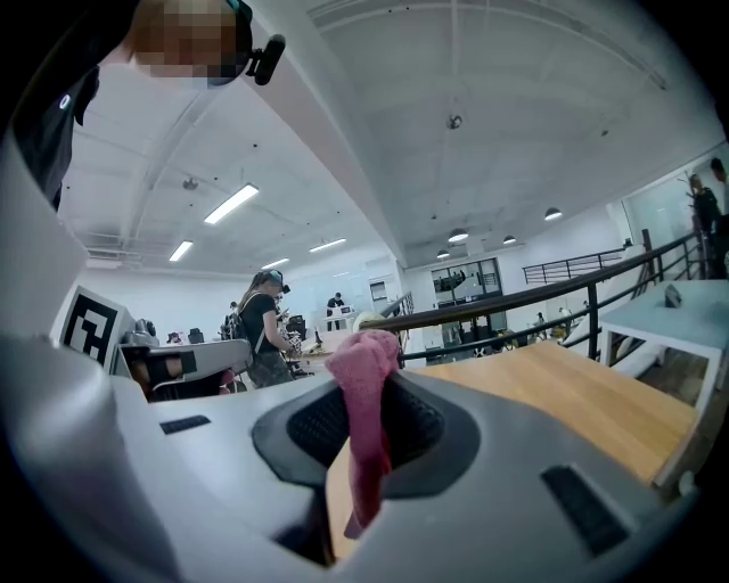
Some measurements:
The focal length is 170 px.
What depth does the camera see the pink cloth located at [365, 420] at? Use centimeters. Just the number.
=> 8.8
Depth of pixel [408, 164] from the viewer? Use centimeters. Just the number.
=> 273.6
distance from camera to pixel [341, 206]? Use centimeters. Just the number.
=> 414.5
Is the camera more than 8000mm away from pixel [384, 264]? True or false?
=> False
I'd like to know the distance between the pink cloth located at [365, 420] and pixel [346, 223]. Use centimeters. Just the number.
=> 532.8
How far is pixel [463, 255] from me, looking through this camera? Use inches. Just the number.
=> 231.5
